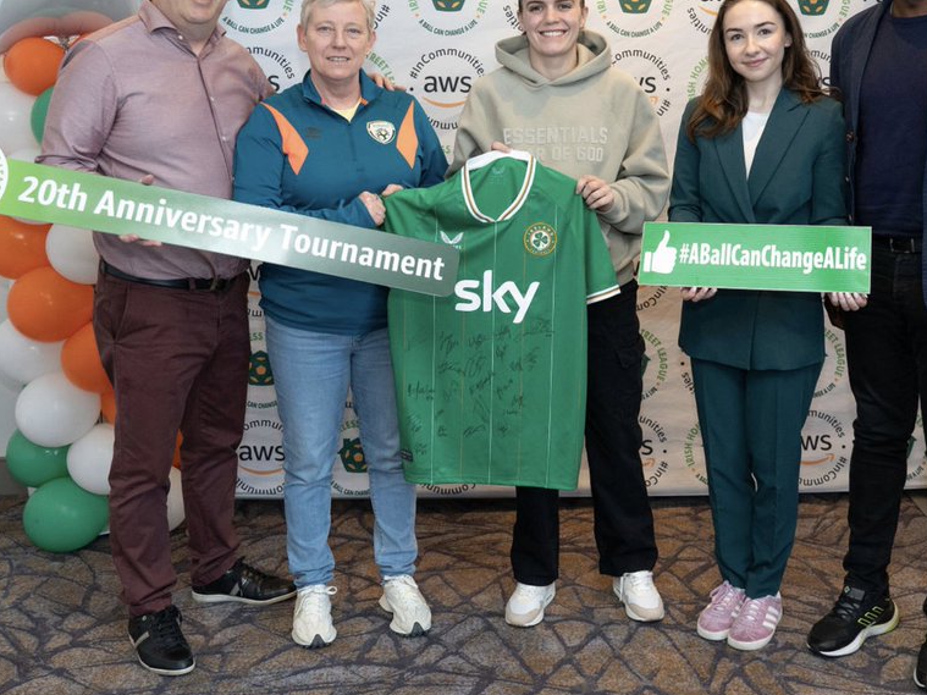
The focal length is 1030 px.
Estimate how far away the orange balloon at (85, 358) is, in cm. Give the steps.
Opposite edges: (83, 326), (102, 393)
Real size ≈ 21.6 cm
Apparent size = √((102 − 83)² + (393 − 326)²) = 70 px
Distance = focal length × real size ÷ apparent size = 1030 × 21.6 ÷ 70 = 317.8 cm
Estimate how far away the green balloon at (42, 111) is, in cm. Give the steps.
Opposite edges: (51, 85), (38, 143)
Real size ≈ 18.5 cm
Apparent size = √((51 − 38)² + (143 − 85)²) = 59 px
Distance = focal length × real size ÷ apparent size = 1030 × 18.5 ÷ 59 = 323.0 cm
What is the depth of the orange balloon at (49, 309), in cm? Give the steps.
Opposite edges: (6, 304), (93, 304)
Real size ≈ 27.1 cm
Apparent size = 93 − 6 = 87 px
Distance = focal length × real size ÷ apparent size = 1030 × 27.1 ÷ 87 = 320.8 cm
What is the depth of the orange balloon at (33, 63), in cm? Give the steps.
Opposite edges: (3, 55), (64, 55)
Real size ≈ 19.3 cm
Apparent size = 64 − 3 = 61 px
Distance = focal length × real size ÷ apparent size = 1030 × 19.3 ÷ 61 = 325.9 cm
